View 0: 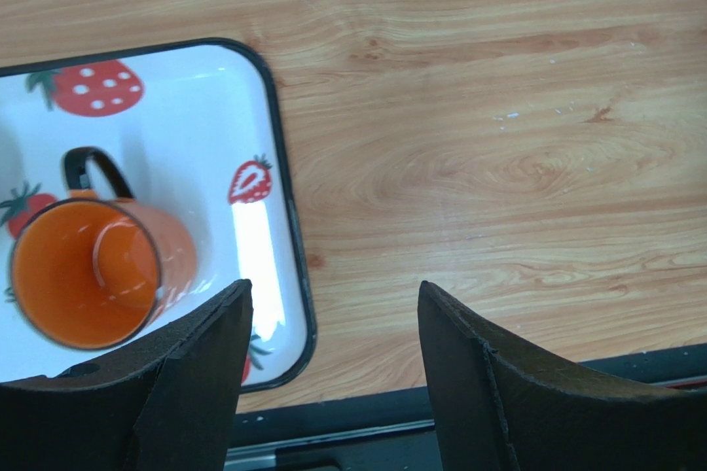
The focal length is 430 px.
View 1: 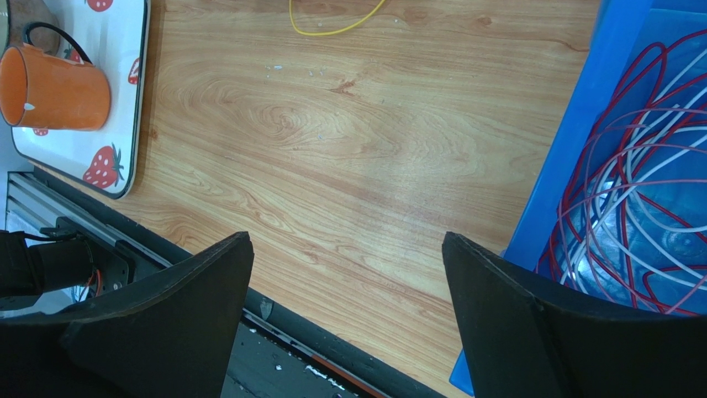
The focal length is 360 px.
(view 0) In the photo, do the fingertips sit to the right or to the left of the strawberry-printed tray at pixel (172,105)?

Right.

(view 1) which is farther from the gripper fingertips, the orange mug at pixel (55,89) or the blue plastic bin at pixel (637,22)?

The orange mug.

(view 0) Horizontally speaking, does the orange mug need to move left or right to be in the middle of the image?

Right.

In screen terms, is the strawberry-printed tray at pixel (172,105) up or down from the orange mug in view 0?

Up.

